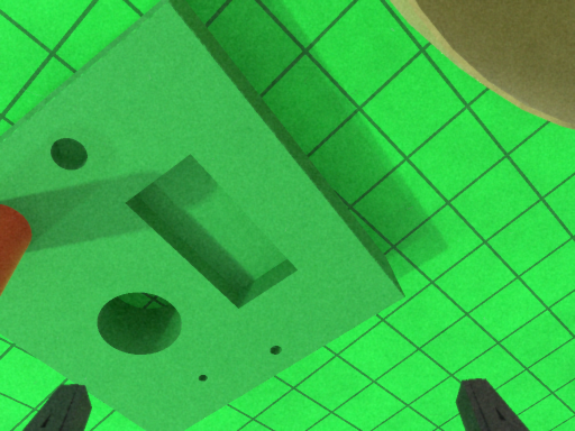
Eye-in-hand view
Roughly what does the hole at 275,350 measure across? around 0.7 cm
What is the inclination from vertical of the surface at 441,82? around 90 deg
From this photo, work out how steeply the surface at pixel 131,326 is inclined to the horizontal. around 90 deg
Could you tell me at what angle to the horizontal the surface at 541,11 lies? around 70 deg
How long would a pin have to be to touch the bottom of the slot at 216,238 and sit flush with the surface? around 1.4 cm
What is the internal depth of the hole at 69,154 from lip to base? around 1.1 cm
